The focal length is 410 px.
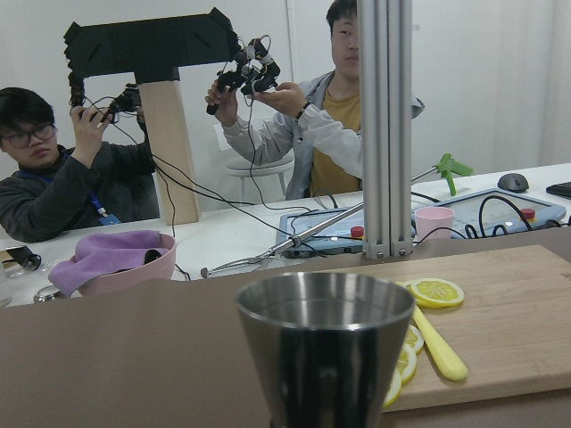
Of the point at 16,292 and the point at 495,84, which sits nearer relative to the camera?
the point at 16,292

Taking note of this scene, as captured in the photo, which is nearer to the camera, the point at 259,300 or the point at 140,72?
the point at 259,300

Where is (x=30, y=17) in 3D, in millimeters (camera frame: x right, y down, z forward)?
(-1293, -1010, 2088)

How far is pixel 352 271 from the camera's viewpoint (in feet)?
1.792

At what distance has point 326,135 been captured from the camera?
1157 millimetres

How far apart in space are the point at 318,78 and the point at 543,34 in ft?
5.052

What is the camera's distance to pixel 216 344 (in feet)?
1.501

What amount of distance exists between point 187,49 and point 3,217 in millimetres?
728

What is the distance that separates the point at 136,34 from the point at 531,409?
3.590 feet

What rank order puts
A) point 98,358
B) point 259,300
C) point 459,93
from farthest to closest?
point 459,93 → point 98,358 → point 259,300

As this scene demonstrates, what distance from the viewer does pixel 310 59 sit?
91.53 inches

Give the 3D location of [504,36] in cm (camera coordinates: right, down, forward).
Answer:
(126.2, -104.3, 238.8)

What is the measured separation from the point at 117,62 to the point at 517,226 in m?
1.010

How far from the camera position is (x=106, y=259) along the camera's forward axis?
0.730 m

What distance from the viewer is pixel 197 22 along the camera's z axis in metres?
1.039

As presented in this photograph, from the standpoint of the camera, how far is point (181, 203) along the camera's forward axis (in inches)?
46.19

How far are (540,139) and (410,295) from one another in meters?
2.543

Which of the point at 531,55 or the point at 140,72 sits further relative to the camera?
the point at 531,55

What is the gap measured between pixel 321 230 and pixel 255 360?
0.740 metres

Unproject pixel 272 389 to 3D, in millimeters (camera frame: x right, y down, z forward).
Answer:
(-5, 67, 162)

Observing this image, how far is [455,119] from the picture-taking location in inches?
99.00

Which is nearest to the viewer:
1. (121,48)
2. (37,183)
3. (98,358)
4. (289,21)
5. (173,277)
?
(98,358)

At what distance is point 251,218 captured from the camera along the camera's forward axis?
118.1cm
